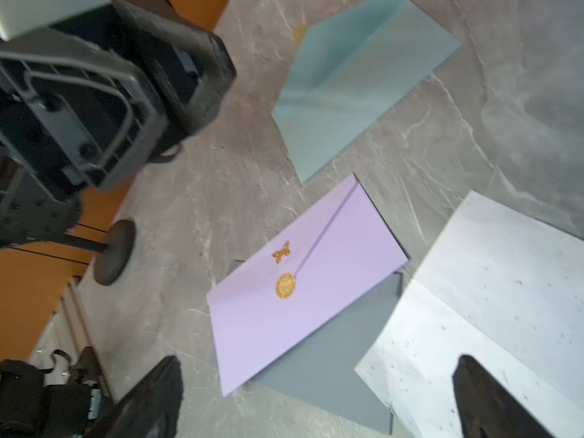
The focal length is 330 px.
Length of the purple envelope (longest side)?

roughly 22.2 centimetres

Estimate how far the purple envelope at (337, 251) lies from the white paper at (516, 296) in the physical scene.

roughly 15.2 centimetres

